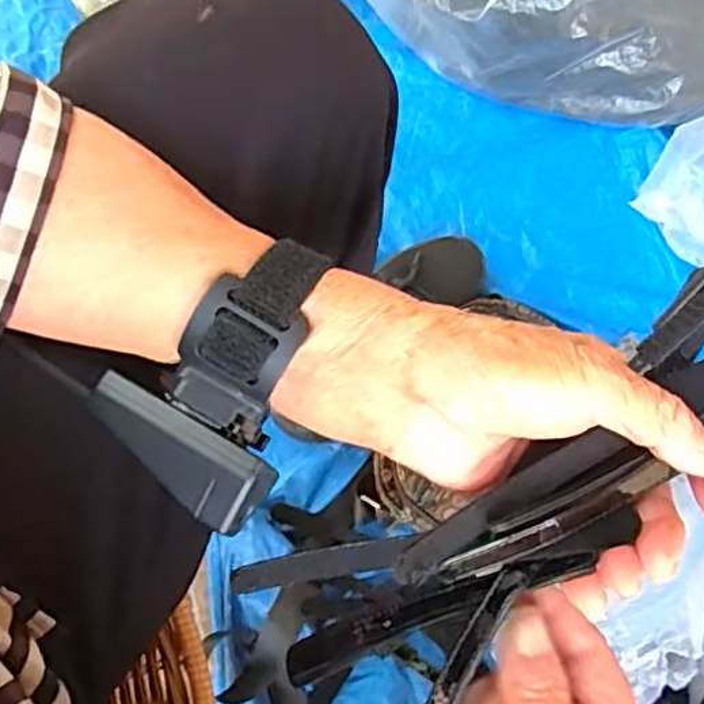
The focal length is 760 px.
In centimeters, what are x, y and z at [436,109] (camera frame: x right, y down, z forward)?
(9.0, -26.0, 79.0)

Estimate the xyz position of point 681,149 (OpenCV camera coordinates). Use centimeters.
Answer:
(31.2, -19.2, 68.8)

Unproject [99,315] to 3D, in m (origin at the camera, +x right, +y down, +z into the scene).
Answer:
(-0.084, -0.013, 0.259)

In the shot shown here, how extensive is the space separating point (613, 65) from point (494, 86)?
120mm

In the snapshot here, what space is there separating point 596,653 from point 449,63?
25.10 inches

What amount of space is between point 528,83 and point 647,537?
60.2 centimetres

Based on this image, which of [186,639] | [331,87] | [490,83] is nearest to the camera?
[331,87]

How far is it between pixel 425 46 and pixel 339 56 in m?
0.51

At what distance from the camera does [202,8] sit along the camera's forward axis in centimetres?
28.8

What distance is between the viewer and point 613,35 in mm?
681

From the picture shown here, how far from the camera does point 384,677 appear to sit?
0.66m

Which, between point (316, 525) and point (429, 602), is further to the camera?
point (316, 525)

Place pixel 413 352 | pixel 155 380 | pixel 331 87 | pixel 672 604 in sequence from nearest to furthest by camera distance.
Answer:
pixel 413 352 → pixel 155 380 → pixel 331 87 → pixel 672 604

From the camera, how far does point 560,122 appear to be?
0.78 meters

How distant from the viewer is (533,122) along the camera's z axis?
781 millimetres

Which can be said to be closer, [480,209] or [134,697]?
[134,697]

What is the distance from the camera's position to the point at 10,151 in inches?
9.75

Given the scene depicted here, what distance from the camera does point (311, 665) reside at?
31.0 cm

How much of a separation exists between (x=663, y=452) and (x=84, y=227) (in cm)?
20.6

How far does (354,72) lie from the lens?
0.32 metres

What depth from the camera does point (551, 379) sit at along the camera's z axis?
242 millimetres

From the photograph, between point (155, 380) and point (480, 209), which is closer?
point (155, 380)
